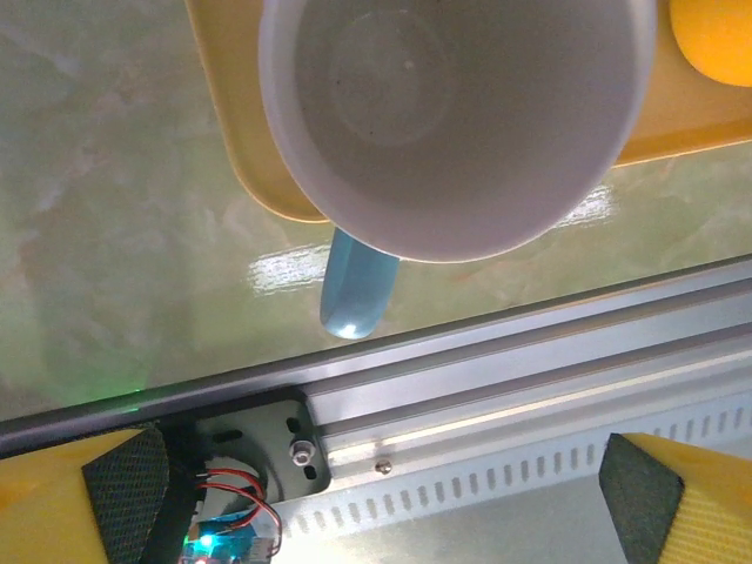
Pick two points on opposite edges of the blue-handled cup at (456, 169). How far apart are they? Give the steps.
Actual span ~ 7.2 cm
Edges: (288, 169), (606, 169)
Apparent span = 606 - 288 = 318 px
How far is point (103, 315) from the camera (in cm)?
21.8
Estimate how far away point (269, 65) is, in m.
0.088
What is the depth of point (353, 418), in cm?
25.9
